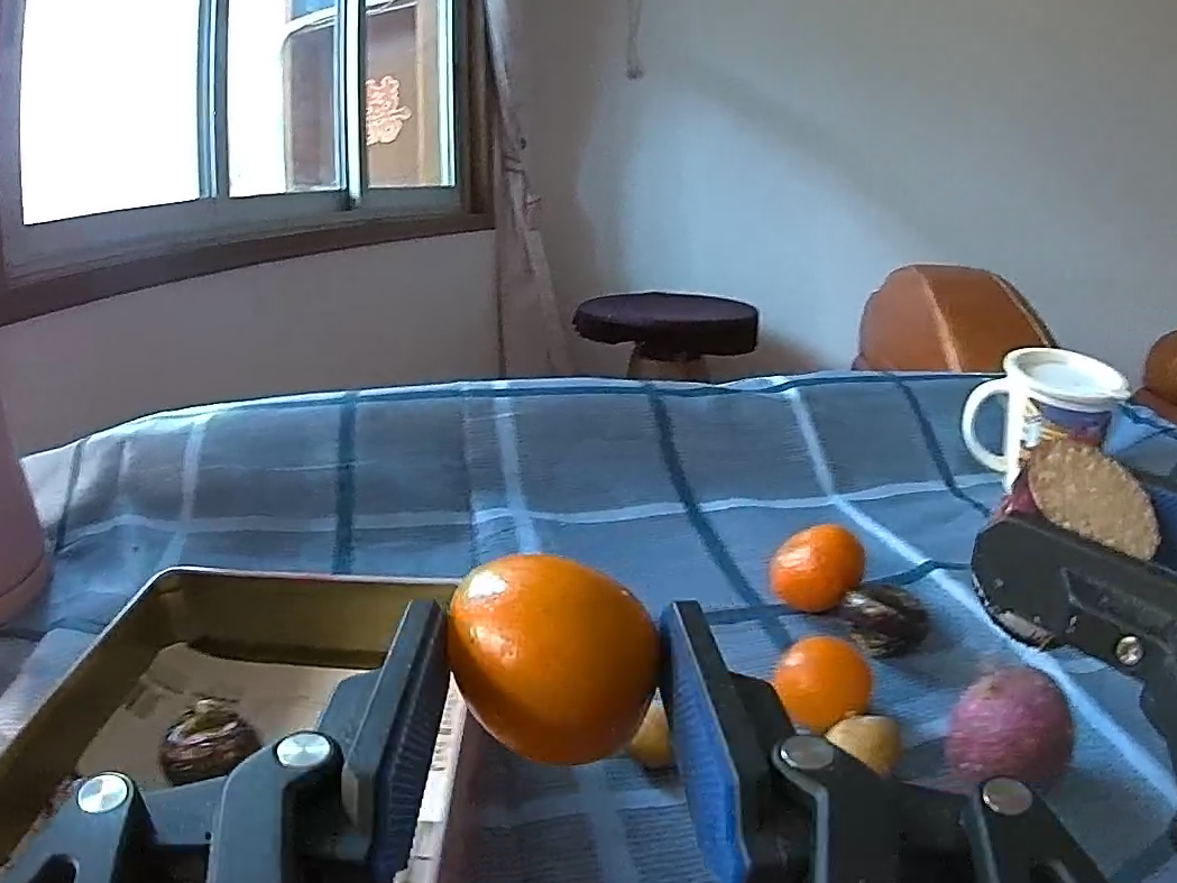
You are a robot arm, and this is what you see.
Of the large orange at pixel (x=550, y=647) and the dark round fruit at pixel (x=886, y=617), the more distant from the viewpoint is the dark round fruit.
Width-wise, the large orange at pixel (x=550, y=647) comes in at 36 millimeters.
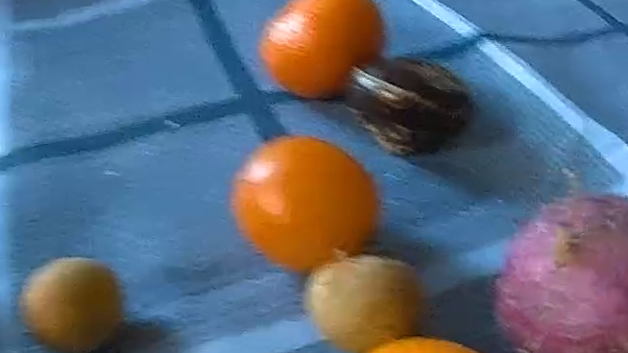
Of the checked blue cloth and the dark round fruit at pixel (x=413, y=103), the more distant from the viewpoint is the checked blue cloth.
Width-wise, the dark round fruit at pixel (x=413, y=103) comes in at 34 millimeters.
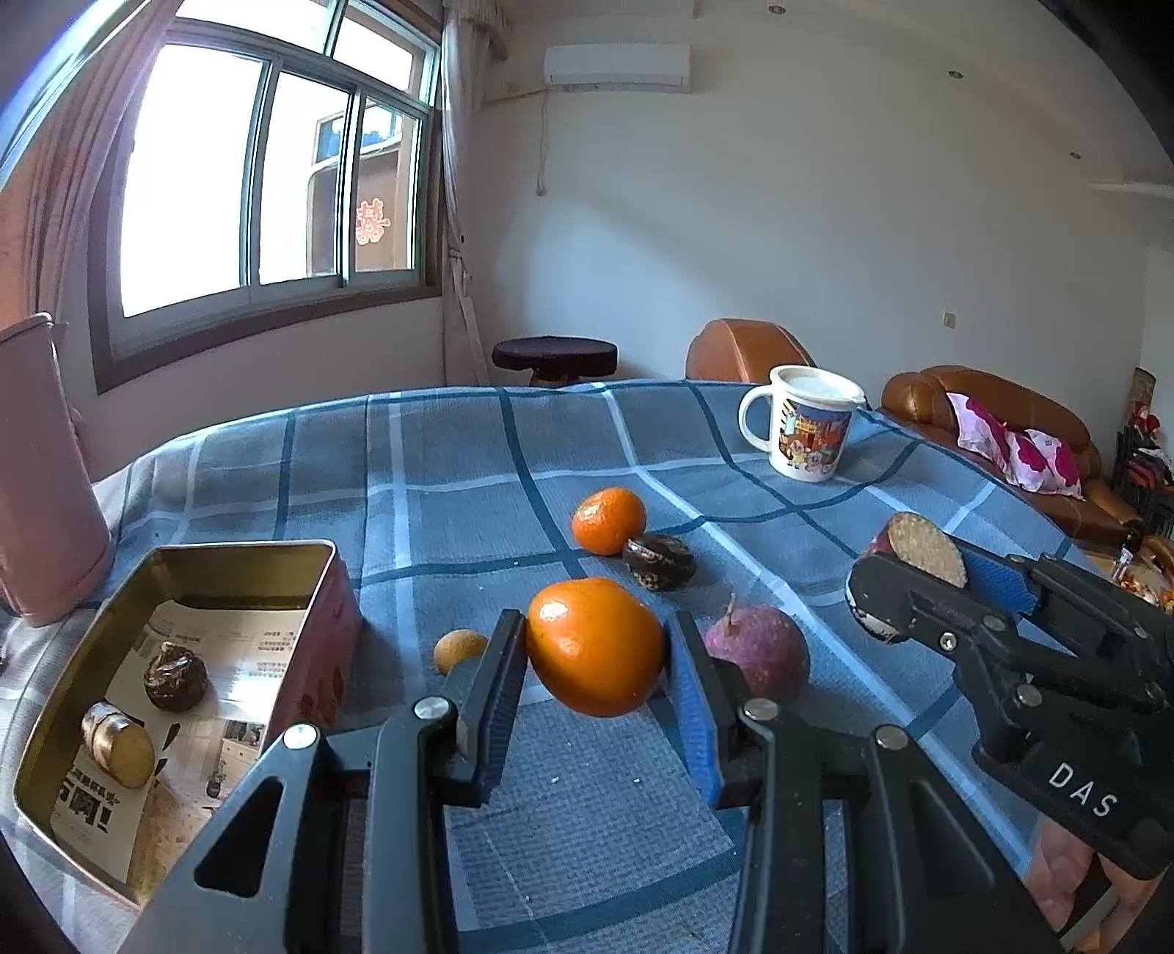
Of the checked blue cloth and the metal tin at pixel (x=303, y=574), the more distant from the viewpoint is the checked blue cloth.
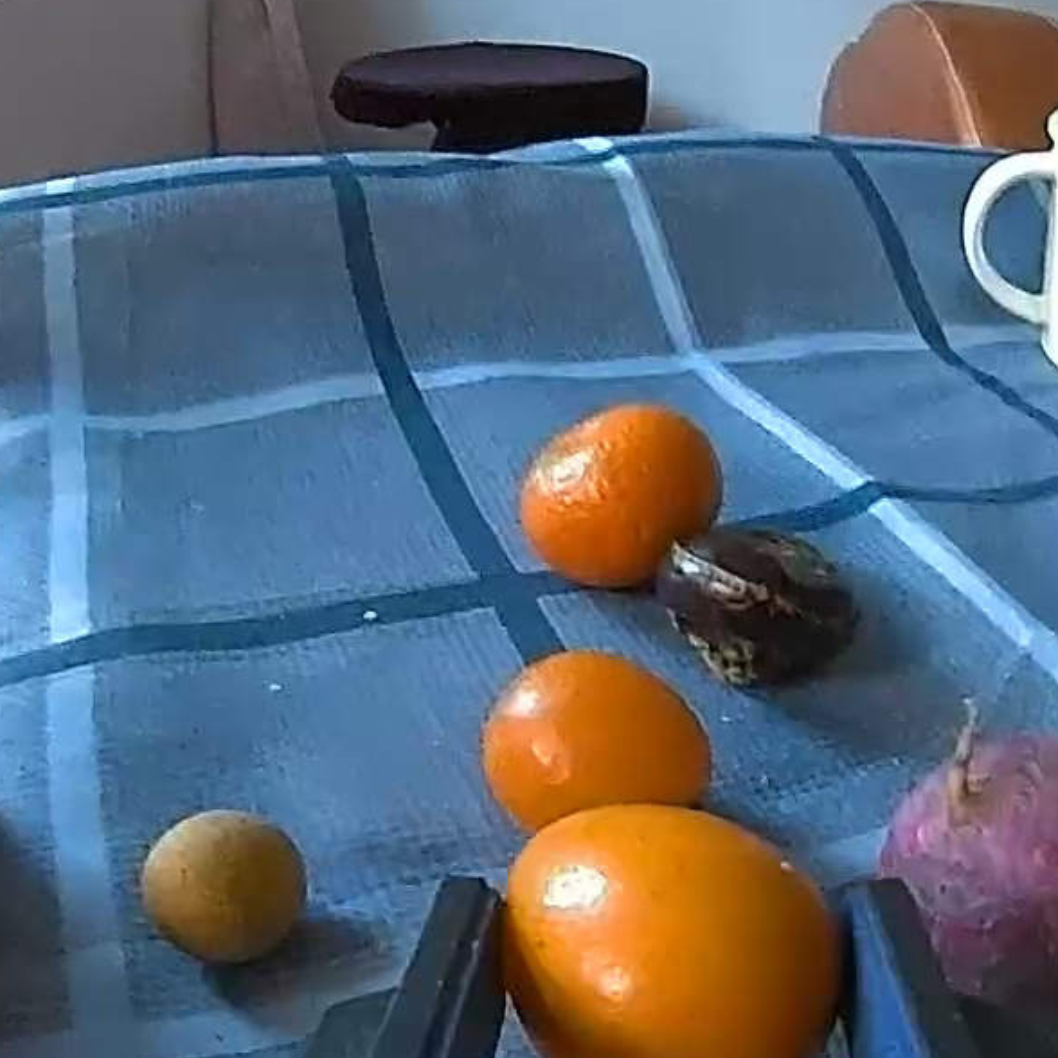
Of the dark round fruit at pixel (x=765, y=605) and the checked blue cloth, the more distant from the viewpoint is the checked blue cloth.
